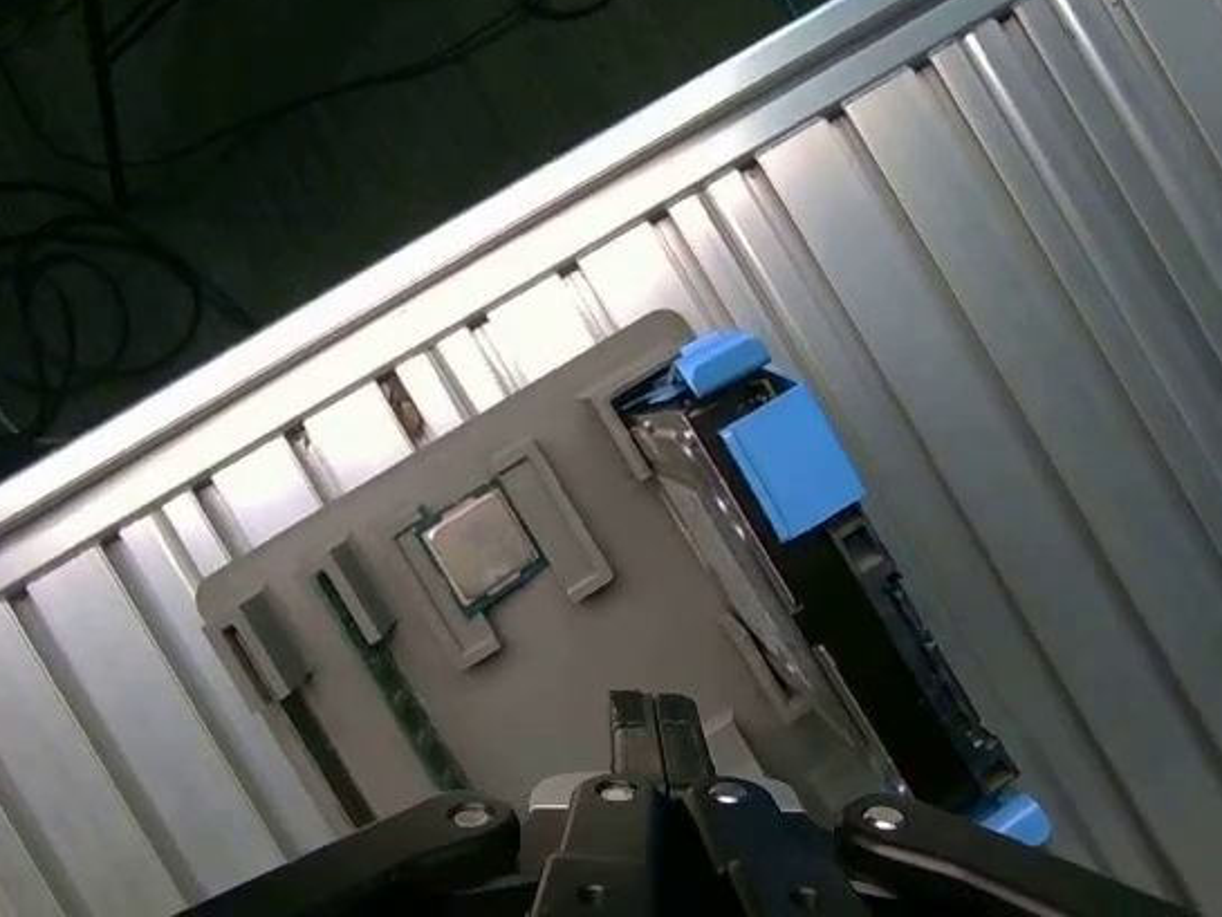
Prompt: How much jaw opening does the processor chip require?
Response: about 0.032 m

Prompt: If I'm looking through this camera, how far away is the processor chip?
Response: about 0.315 m

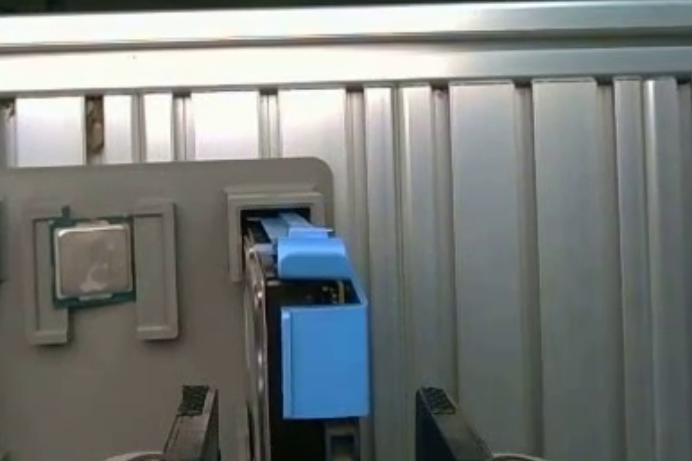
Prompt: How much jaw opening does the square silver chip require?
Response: about 0.032 m

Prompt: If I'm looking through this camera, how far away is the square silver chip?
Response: about 0.303 m

